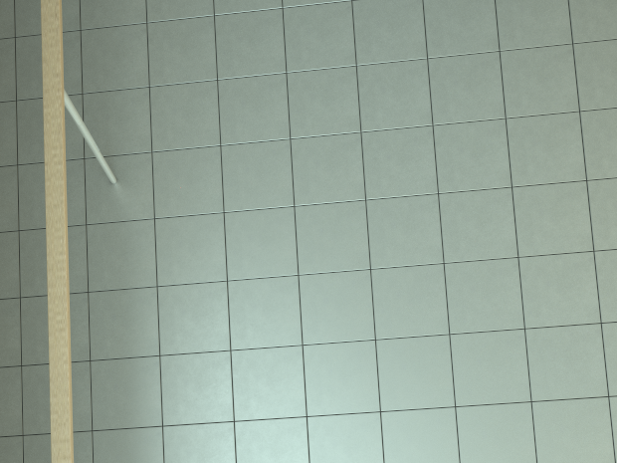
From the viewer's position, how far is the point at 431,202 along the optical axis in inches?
157

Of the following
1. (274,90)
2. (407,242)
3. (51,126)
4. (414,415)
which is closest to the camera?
(51,126)

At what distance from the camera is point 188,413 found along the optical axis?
12.1 feet

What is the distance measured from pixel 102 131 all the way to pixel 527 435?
2397 millimetres

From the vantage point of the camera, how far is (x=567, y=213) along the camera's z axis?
3.95 metres

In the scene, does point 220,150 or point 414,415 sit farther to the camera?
point 220,150

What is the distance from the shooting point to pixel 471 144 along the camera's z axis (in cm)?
408

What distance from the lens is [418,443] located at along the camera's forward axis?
3.59 metres

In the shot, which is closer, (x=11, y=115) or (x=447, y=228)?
(x=447, y=228)

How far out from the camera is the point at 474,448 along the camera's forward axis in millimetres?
3579

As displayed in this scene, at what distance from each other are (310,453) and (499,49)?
2.03 metres

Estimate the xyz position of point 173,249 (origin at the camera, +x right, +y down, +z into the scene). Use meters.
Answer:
(-0.62, 0.08, 3.96)

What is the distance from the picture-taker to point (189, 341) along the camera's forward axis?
3.80m

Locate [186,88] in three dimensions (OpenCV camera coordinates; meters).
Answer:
(-0.58, -0.64, 4.24)

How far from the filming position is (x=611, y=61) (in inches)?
165

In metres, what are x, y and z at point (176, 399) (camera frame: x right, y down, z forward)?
(-0.59, 0.73, 3.70)

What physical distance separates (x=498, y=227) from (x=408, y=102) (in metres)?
0.72

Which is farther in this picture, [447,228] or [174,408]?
[447,228]

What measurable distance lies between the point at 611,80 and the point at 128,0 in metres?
2.26

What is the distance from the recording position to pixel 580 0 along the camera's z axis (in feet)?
14.1

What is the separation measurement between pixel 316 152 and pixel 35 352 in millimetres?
1580

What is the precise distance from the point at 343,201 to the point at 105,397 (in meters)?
1.39

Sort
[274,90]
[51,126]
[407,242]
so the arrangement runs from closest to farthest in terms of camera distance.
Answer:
[51,126] → [407,242] → [274,90]
